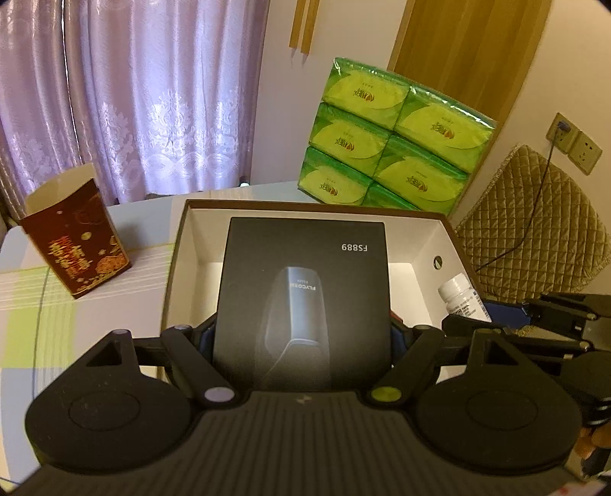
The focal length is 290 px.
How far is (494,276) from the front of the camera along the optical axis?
72.2 centimetres

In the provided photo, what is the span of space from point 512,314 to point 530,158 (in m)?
0.68

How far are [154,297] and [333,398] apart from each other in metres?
0.35

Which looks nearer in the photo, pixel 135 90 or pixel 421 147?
pixel 421 147

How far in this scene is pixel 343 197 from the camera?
1.562 feet

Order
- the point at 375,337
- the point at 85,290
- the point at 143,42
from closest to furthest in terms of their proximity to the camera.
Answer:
the point at 375,337
the point at 85,290
the point at 143,42

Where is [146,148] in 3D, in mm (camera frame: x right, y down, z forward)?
(-748, -455, 1158)

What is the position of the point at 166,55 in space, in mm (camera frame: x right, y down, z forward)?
(-552, -763, 863)

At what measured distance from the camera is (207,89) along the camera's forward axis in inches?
41.04

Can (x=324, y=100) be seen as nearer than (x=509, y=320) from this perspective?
No

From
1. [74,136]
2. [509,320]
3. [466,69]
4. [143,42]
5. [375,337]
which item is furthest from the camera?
[74,136]

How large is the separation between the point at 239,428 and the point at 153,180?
151.6 centimetres

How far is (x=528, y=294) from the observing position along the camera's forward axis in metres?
0.61

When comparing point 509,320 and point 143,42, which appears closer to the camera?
point 509,320

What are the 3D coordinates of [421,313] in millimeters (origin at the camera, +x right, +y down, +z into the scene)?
(177, 105, 395)

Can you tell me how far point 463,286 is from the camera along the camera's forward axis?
0.604 ft

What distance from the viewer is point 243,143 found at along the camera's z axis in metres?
1.30

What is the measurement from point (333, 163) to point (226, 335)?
399mm

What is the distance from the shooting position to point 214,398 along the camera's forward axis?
58mm

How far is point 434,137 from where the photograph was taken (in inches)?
13.83

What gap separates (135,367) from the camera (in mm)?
67

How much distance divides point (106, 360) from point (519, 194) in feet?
2.88

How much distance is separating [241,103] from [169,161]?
455mm
